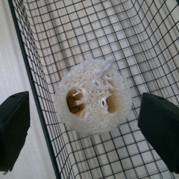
### So is the pale loofah slice at (93, 97) further from the camera than 8 cm, would you say? Answer yes or no.
Yes

### Please tell me the depth of the spot at pixel (155, 61) as seen from the camera. Round it.
The depth is 22 cm.

### Give me the range from the camera to the spot at pixel (76, 29). Round it.
Approximately 23 cm.

### From where this photo was taken, how far away is the spot at pixel (24, 164)? Round it.
Roughly 20 cm.

### Along the viewing direction, how far away is the spot at pixel (3, 162)? Round it.
Its depth is about 6 cm.

### How far does the spot at pixel (24, 164) sit from the pale loofah slice at (93, 97)? Round it.
Straight line: 14 cm.

